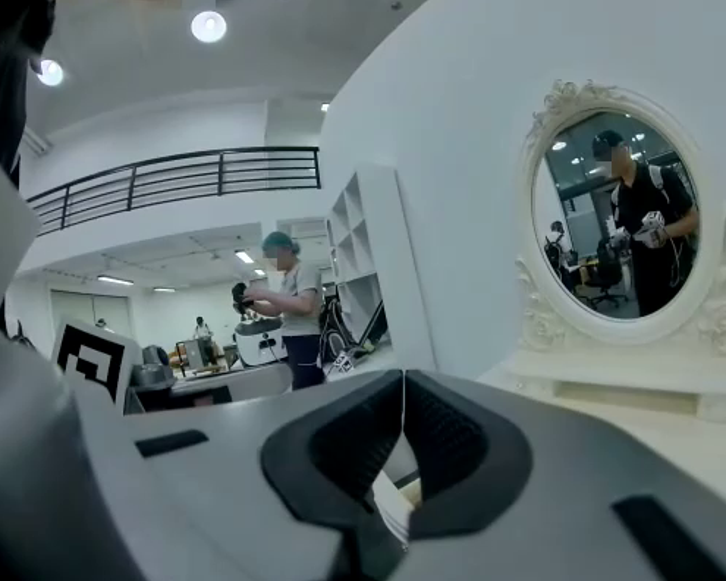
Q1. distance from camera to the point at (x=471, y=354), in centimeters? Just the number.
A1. 95.2

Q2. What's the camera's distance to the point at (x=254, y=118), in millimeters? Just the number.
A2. 3323

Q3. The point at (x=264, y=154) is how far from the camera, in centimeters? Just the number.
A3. 326.9

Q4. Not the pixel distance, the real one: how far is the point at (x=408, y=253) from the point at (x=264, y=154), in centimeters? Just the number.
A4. 347.7

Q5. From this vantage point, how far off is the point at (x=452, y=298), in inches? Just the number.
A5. 39.5

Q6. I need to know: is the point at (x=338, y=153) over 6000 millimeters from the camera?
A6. No.

